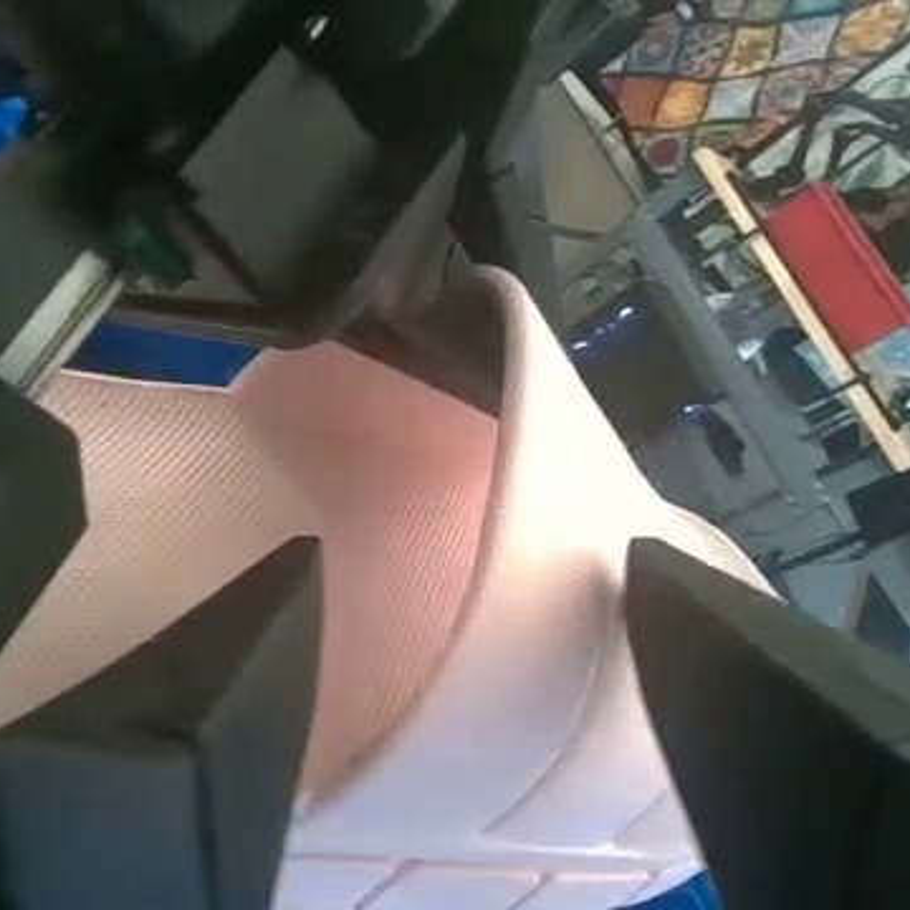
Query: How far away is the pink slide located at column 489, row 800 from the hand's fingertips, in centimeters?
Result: 2.7
